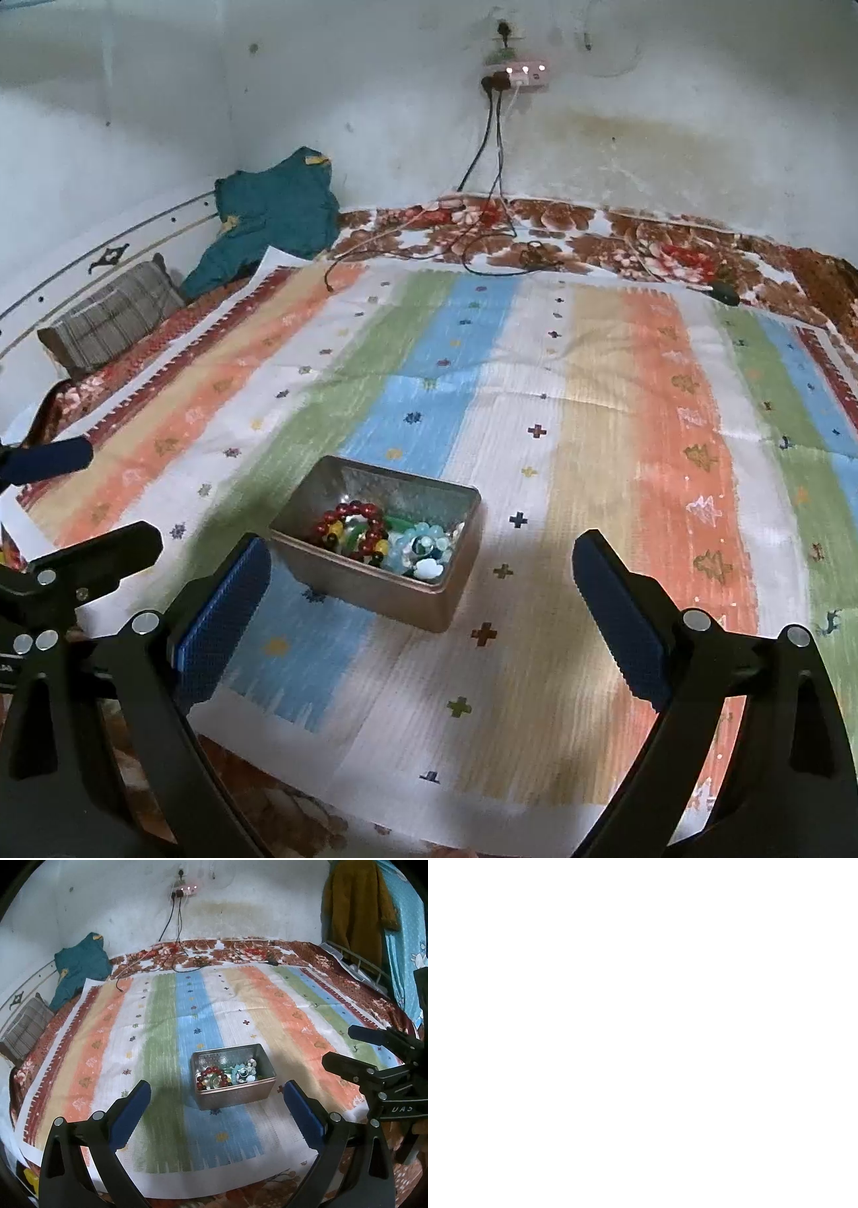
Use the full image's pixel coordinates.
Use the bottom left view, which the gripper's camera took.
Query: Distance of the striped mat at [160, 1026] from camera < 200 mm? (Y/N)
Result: N
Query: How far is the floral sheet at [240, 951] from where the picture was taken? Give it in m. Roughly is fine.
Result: The camera is 0.93 m from the floral sheet at [240, 951].
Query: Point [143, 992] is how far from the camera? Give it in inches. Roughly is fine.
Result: Roughly 24 in from the viewpoint.
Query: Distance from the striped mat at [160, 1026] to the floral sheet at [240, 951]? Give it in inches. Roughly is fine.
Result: Around 30 in.
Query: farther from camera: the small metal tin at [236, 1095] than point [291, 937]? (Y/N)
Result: N
